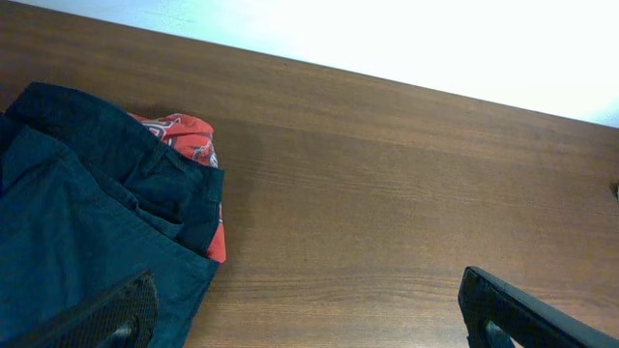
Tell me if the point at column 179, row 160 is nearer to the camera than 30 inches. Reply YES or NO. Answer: YES.
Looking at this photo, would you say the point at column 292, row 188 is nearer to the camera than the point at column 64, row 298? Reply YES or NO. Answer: NO.
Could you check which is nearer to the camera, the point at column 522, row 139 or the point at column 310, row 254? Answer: The point at column 310, row 254.
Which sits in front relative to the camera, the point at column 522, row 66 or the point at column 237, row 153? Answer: The point at column 237, row 153.
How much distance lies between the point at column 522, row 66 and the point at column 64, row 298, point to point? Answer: 30.6 inches.
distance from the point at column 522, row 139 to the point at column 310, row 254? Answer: 21.7 inches.
